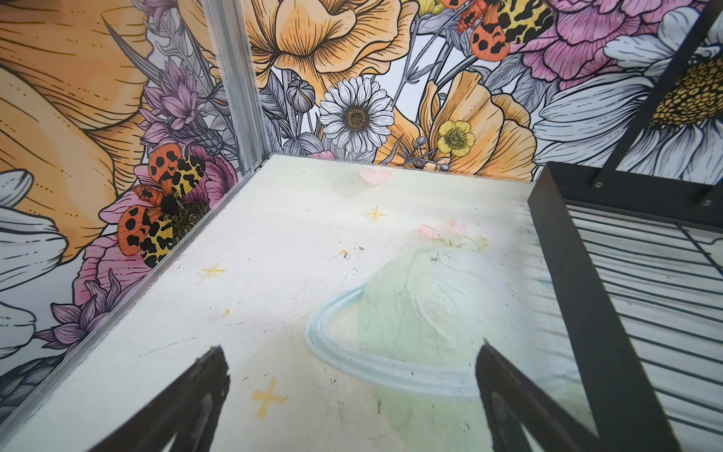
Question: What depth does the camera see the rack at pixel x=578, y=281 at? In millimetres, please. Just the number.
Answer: 191

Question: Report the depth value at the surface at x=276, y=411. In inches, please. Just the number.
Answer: 6.9

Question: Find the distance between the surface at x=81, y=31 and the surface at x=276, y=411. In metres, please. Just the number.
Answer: 0.334

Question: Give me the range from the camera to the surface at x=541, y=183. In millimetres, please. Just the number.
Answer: 289

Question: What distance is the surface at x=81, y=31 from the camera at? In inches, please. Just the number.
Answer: 8.6

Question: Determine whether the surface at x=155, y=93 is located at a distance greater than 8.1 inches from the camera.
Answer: yes

